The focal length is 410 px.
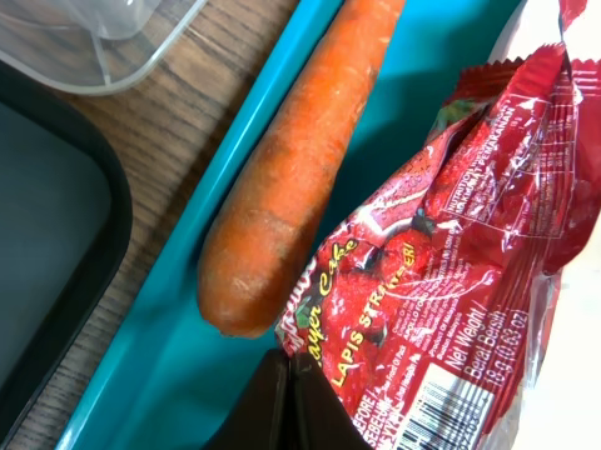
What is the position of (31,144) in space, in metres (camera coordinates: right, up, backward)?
(-0.075, 0.023, -0.111)

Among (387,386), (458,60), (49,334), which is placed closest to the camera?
(387,386)

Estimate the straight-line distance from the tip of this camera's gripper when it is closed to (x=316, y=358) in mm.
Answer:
8

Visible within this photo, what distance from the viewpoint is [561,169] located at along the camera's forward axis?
105 millimetres

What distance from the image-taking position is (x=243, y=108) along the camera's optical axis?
114 millimetres

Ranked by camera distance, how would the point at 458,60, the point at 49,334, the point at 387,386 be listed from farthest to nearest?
the point at 458,60 → the point at 49,334 → the point at 387,386

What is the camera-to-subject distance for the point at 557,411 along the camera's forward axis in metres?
0.103

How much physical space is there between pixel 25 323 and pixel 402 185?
11.4 cm

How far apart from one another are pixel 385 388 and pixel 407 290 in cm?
2.4

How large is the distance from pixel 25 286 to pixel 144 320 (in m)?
0.037

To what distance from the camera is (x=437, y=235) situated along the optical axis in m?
0.104

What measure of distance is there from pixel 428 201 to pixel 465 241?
0.045 ft

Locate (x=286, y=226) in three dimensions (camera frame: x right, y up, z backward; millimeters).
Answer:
(-4, 0, -107)

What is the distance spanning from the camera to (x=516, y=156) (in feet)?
0.348

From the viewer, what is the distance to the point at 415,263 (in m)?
0.103

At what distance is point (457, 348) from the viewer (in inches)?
3.94

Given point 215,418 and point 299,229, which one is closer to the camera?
point 299,229

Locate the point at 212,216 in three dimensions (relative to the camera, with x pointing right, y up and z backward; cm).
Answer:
(-2.5, 0.2, -11.6)

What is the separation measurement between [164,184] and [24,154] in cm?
3.9

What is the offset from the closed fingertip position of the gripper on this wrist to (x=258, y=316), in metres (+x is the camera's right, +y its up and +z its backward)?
(-0.008, 0.010, -0.012)

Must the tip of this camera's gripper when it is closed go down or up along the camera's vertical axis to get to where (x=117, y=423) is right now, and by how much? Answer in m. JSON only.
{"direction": "down", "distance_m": 0.028}

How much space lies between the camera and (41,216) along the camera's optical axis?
0.114m

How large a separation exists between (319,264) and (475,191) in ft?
0.147

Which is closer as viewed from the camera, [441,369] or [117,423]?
[441,369]

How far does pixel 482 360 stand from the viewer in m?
0.100

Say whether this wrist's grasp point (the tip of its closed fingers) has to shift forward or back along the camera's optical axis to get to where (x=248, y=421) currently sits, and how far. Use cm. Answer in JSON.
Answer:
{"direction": "back", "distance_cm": 3.4}

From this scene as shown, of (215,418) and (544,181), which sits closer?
(544,181)
